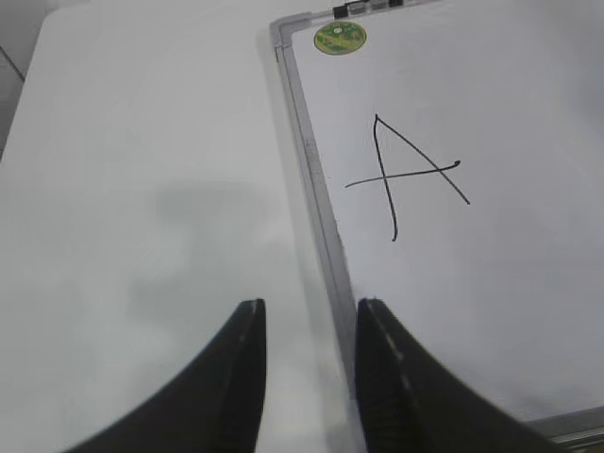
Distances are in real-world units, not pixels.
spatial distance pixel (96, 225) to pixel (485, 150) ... 0.382 meters.
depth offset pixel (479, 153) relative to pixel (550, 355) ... 0.112 meters.
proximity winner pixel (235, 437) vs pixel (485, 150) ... Pixel (235, 437).
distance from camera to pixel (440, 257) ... 0.391 meters.
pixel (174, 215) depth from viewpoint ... 0.447 meters.
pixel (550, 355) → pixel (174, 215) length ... 0.337 meters.
